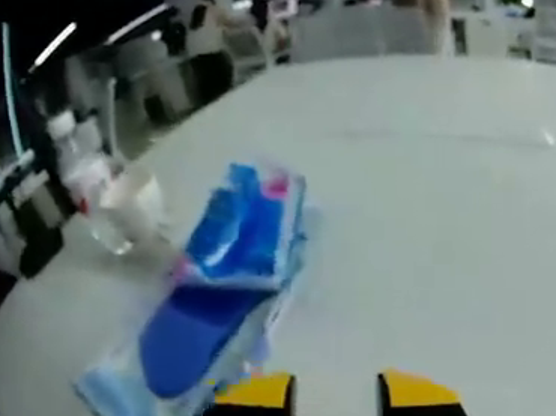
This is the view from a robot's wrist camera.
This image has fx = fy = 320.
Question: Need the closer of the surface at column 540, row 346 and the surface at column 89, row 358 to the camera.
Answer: The surface at column 540, row 346

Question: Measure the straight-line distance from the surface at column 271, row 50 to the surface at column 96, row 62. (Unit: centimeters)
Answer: 297.7cm

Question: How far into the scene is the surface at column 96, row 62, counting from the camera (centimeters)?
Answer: 386.0cm

